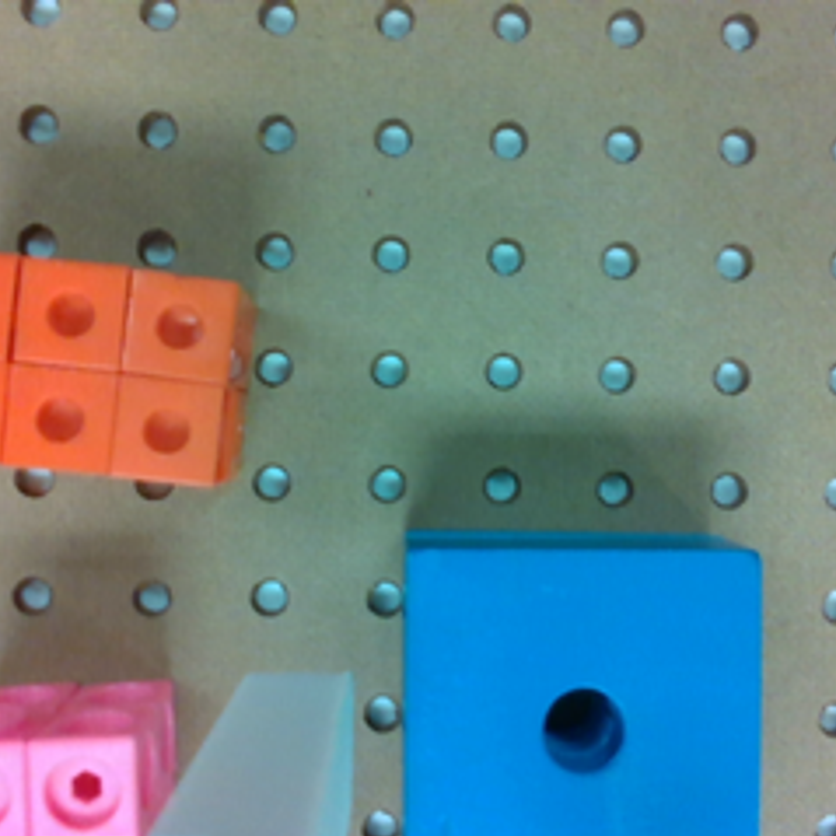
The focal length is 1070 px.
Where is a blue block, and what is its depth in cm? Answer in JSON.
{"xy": [582, 687], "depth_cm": 20.8}
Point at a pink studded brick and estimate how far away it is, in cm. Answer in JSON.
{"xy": [43, 767], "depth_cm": 19.6}
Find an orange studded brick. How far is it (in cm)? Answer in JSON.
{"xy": [68, 358], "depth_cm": 19.4}
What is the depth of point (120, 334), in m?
0.195
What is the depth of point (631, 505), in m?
0.238
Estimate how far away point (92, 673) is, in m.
0.234
